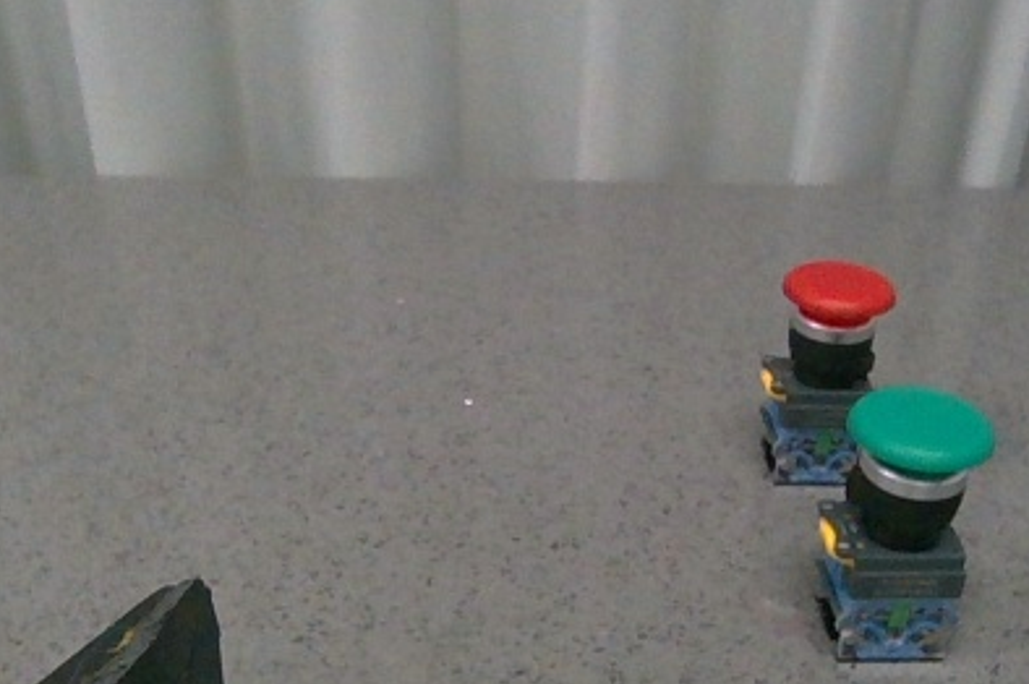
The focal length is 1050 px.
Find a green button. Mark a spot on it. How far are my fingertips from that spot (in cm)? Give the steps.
Where the fingertips would meet: pixel (623, 605), depth: about 10.2 cm
Green button: pixel (931, 434), depth: about 27.6 cm
Forward = object depth - fingertip depth = 27.6 - 10.2 = 17.4 cm
Right of the fingertips: about 9.7 cm
Down from the fingertips: about -0.8 cm
Total distance = sqrt(forward^2 + right^2 + down^2) = sqrt(17.4^2 + 9.7^2 + (-0.8)^2) = 19.9 cm
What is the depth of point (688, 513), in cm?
36.7
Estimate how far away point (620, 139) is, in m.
0.674
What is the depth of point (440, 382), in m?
0.447
